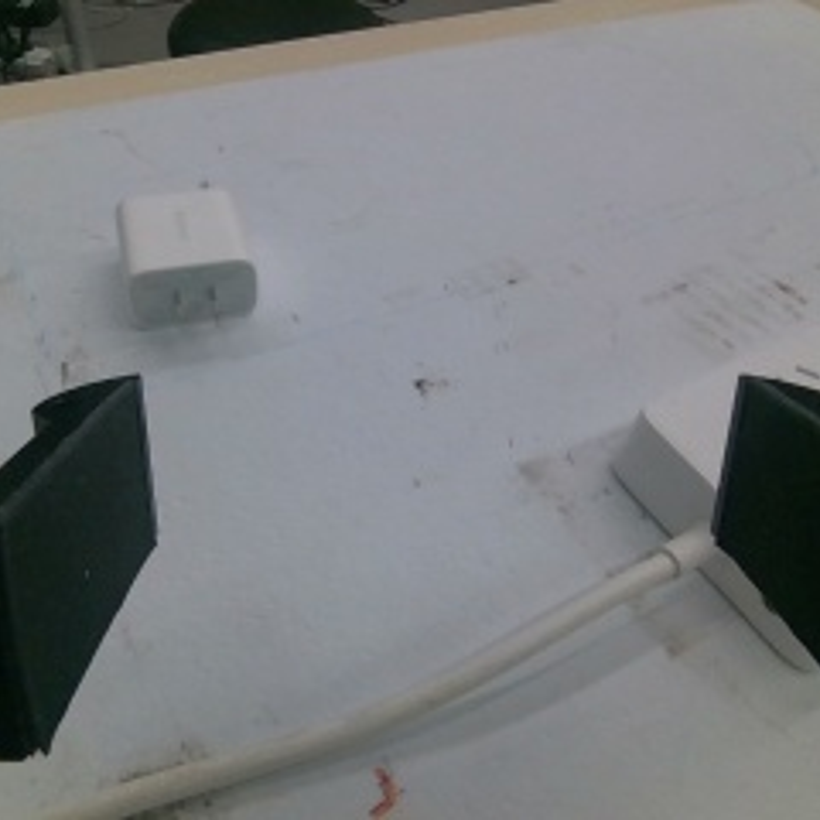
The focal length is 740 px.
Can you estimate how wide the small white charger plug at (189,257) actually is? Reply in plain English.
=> 4.2 centimetres or so.
